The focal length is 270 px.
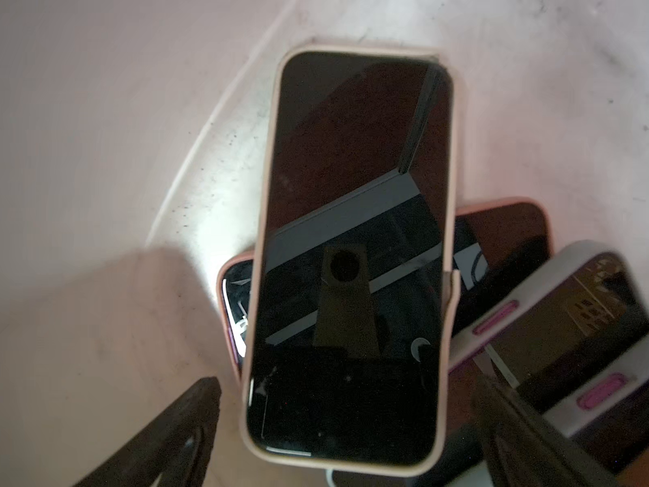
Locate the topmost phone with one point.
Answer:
[349,252]

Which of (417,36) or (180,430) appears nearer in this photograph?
(180,430)

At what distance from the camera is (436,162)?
0.374 ft

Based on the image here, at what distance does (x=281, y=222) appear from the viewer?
4.67 inches

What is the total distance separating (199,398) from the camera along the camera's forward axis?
0.087m

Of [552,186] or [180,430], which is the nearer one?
[180,430]

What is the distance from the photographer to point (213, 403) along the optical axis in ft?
0.314

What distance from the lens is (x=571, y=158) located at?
0.399 ft

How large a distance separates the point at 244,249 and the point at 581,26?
181mm

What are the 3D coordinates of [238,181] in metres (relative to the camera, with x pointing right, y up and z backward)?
(-0.040, 0.028, -0.133)

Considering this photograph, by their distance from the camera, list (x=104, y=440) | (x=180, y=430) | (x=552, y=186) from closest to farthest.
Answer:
(x=180, y=430)
(x=104, y=440)
(x=552, y=186)

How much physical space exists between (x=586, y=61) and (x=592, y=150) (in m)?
0.037

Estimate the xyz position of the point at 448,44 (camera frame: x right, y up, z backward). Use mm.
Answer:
(57, 85, -120)

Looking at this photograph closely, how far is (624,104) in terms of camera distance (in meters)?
0.116

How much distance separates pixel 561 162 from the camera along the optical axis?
122 millimetres

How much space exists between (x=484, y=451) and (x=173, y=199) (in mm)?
157

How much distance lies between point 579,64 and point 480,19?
4.9cm

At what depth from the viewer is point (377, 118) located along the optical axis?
0.378 ft
